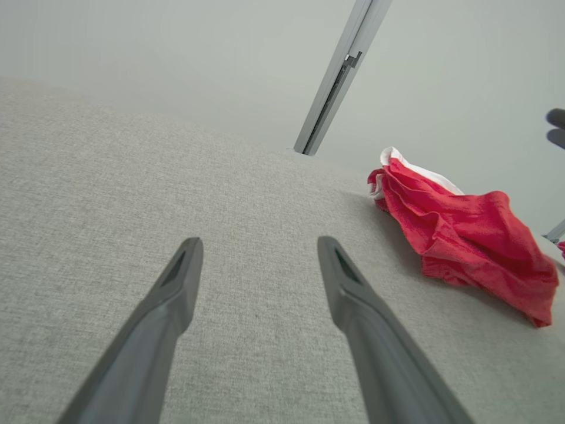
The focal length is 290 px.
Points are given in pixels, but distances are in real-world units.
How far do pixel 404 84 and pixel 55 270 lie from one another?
2.634 ft

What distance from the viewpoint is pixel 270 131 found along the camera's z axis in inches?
30.11

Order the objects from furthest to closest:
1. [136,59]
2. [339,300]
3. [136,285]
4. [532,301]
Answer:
1. [136,59]
2. [532,301]
3. [136,285]
4. [339,300]

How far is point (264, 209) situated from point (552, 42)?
0.894 metres

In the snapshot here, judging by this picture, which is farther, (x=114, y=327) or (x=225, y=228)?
(x=225, y=228)

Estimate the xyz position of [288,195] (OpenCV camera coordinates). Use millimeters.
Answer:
(6, -17, 307)

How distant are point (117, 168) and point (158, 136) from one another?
0.090 meters

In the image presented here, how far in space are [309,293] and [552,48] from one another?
93.6 cm

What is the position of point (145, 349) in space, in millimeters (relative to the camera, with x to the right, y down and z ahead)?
(-31, 31, 62)

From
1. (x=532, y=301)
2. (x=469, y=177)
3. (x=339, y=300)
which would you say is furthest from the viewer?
(x=469, y=177)

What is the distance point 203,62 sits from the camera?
653 mm

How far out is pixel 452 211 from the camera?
27.8 cm

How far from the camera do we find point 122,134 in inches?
11.66

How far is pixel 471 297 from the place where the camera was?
278 millimetres

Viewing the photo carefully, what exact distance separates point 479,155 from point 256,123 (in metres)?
0.662

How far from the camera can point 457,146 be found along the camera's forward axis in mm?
847

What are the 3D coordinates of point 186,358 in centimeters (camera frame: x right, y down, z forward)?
(-5.0, 7.7, 14.4)

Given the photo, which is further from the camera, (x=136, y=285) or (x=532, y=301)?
(x=532, y=301)

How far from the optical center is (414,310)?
0.234m

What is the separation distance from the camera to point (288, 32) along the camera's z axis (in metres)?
0.640

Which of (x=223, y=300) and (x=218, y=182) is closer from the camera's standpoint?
(x=223, y=300)

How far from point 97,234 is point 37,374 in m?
0.088

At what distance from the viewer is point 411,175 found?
0.300 metres
